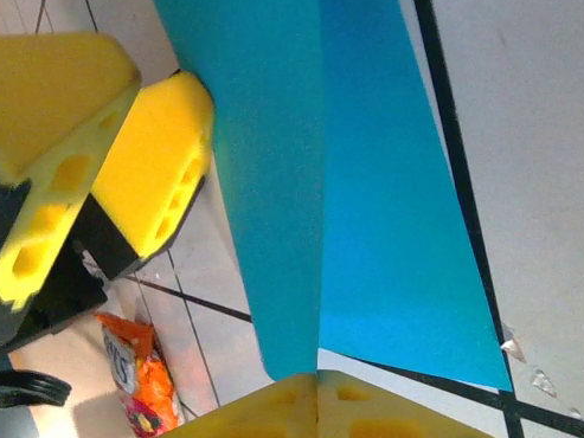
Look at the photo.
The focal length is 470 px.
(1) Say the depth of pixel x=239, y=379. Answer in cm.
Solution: Maybe 22.8 cm.
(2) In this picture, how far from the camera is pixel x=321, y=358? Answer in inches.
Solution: Looks like 6.0 in.
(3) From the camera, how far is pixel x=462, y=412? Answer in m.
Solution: 0.107 m from the camera.
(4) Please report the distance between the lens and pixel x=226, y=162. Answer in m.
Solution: Its depth is about 0.162 m.
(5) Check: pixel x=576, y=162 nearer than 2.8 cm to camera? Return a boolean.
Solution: False
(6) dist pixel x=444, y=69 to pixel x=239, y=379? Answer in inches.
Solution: Roughly 7.3 in.
